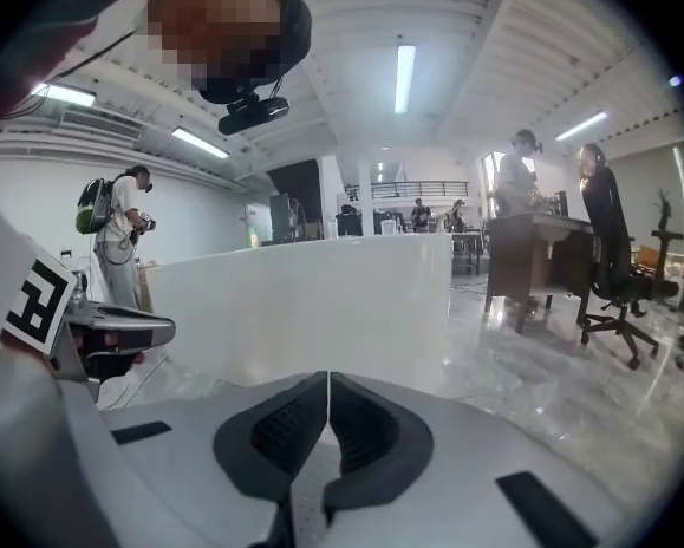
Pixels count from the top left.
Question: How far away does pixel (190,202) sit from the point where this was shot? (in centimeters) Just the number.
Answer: 310.8

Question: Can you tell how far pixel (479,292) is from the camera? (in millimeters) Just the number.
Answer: 1856

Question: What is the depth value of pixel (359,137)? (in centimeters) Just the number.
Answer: 318.2

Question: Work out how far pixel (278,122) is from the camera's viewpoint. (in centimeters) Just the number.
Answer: 246.3

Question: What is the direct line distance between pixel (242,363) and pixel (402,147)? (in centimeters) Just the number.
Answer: 430.6

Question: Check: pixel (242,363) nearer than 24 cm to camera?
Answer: No.

